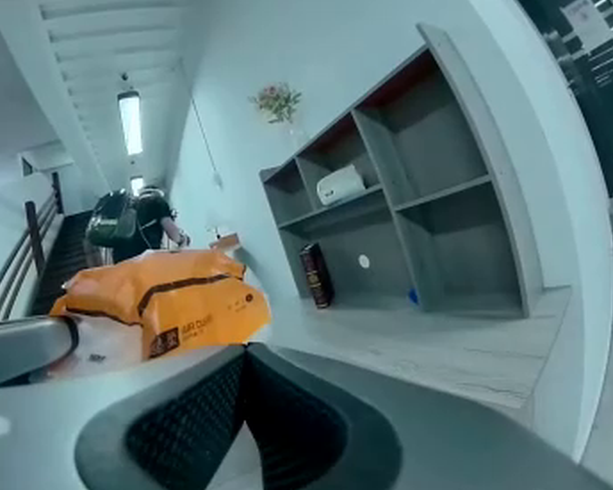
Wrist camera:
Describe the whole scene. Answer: A gripper is in the foreground near a large plastic package, with a desk and its open shelf unit against a pale wall to the right. The shelves hold a few items, and a vase of flowers stands on top. On the left, a person wearing a backpack is near a staircase under ceiling lights.
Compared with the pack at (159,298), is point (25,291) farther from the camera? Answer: yes
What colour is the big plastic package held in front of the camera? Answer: The package is mostly orange.
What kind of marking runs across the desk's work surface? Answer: The desk's surface has thin, streaky lines like wood grain or marble veining.
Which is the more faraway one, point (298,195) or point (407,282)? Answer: point (298,195)
